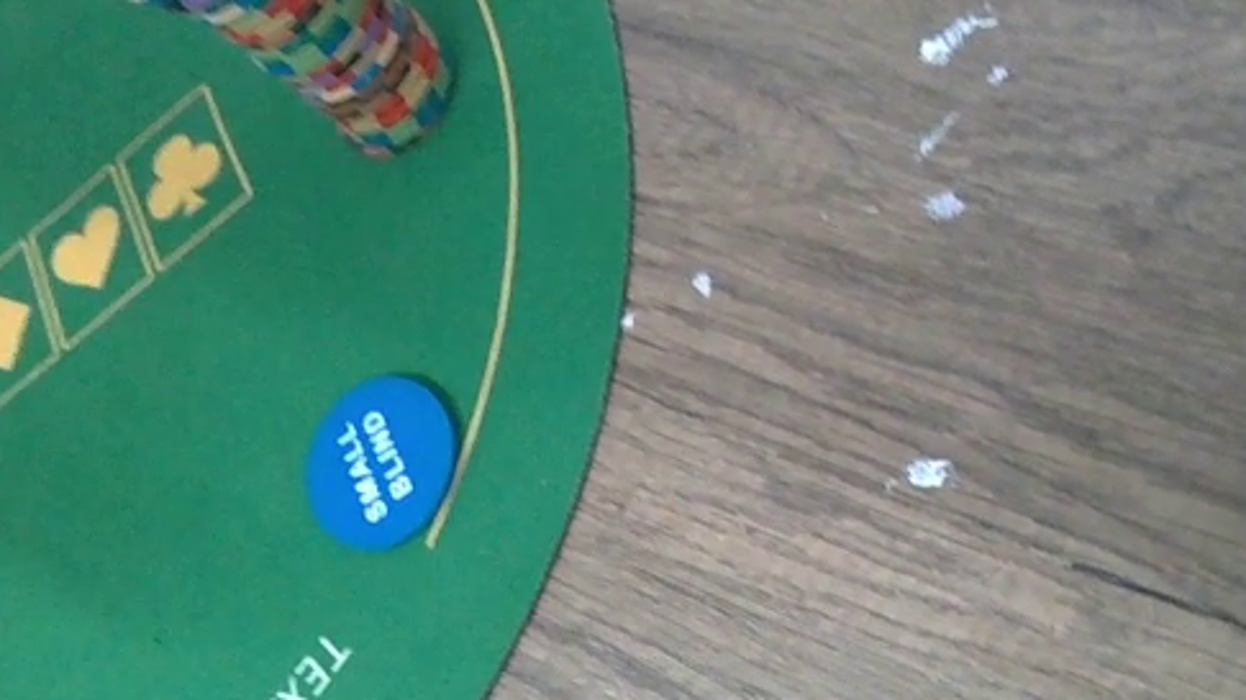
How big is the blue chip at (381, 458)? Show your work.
True size: about 5.0 cm
Endpoints: (352, 547), (409, 377)
Size in the image = sqrt((409 - 352)^2 + (547 - 377)^2) = 179 px
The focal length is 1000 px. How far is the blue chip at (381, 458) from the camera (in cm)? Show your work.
Distance = focal length * true size / size in the image = 1000 * 5.0 / 179 = 27.9 cm
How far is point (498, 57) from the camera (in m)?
0.303
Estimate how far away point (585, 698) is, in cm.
24.8
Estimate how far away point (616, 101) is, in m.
0.284
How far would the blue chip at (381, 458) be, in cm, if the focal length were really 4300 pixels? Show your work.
Distance = focal length * true size / size in the image = 4300 * 5.0 / 179 = 120.1 cm
